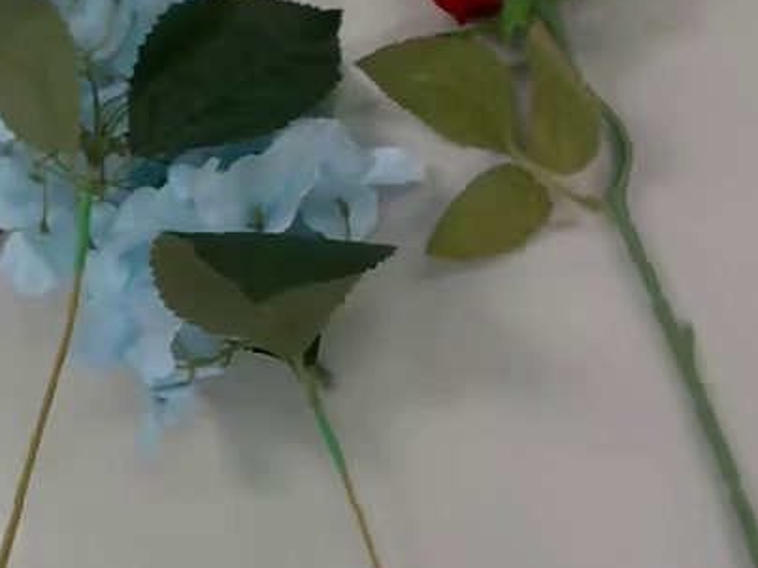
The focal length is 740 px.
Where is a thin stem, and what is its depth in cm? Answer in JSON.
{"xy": [681, 340], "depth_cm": 26.7}
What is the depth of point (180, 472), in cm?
38.3
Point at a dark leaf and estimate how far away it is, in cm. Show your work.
Location: (225, 66)
Edge pixels: (131, 79), (338, 71)
Apparent size = sqrt((338 - 131)**2 + (79 - 71)**2) = 207 px
Actual size ~ 9.2 cm
Depth = focal length * actual size / apparent size = 740 * 9.2 / 207 = 32.9 cm
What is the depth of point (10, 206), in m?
0.355
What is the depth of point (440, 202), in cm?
31.8
